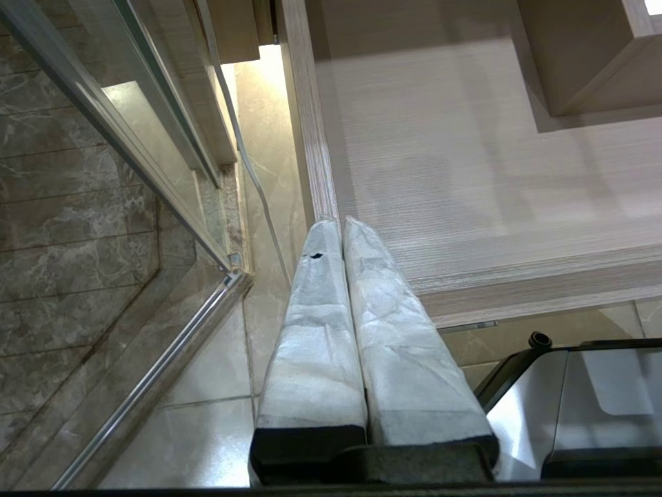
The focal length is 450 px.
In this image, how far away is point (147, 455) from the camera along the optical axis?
57.7 centimetres

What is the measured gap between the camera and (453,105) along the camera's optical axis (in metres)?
0.47

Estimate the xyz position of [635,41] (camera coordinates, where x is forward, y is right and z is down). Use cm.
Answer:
(36.5, 23.3, -15.9)

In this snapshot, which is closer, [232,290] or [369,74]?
[369,74]

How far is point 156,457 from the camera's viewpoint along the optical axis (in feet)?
1.89

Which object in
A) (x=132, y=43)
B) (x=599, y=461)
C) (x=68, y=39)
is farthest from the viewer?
(x=599, y=461)

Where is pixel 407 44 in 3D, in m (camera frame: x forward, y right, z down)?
(0.484, 0.079, -0.216)

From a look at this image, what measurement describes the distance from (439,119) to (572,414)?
0.30 m

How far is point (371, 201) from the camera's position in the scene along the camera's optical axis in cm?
43.5

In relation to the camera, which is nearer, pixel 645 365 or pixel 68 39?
pixel 68 39

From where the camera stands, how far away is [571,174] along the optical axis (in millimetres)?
459

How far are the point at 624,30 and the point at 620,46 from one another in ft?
0.04

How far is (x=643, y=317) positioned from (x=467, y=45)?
19.30 inches

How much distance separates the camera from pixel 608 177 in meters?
0.46

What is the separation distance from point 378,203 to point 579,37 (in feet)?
0.74

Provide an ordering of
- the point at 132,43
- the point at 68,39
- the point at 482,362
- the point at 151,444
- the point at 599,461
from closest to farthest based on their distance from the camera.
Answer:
the point at 68,39
the point at 132,43
the point at 599,461
the point at 151,444
the point at 482,362

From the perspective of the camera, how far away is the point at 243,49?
50.9cm

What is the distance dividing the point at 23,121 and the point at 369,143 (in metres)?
0.59

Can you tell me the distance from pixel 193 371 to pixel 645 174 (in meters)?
0.58

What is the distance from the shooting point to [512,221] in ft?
1.45

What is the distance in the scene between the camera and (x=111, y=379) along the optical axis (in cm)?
57.2

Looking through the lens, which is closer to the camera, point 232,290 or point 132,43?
point 132,43

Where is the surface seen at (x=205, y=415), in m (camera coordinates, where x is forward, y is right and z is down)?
(0.597, -0.175, 0.231)
